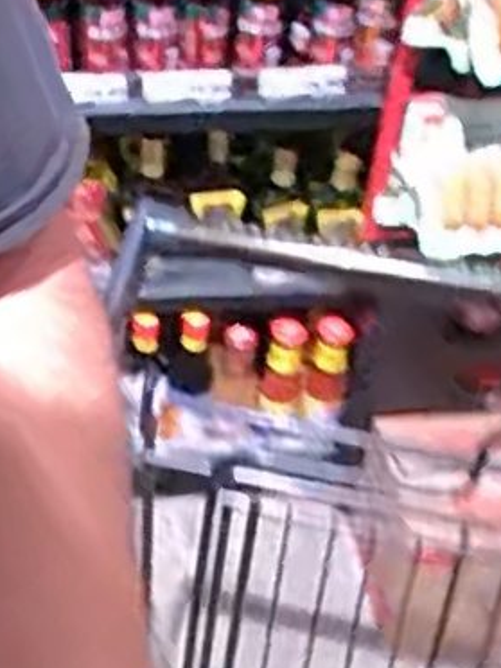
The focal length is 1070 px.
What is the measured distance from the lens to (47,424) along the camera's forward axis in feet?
1.238

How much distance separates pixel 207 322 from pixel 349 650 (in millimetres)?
712

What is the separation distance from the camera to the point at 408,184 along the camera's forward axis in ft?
3.583

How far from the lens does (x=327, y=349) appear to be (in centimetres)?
143.0

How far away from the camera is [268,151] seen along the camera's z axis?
126.2 centimetres

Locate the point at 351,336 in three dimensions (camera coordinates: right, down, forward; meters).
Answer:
(0.129, 0.003, 1.426)

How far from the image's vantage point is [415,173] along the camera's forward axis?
1078mm

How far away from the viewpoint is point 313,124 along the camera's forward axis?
1.215 m

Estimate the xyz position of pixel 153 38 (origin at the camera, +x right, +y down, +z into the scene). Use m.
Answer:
(-0.099, -0.301, 1.084)

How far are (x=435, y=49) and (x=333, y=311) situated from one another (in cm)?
49.2

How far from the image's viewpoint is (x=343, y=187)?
4.120ft

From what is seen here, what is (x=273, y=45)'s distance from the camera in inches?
43.82

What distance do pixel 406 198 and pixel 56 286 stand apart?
0.764 meters

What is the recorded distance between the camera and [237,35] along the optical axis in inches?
43.52

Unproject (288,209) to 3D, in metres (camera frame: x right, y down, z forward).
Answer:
(0.044, -0.150, 1.296)
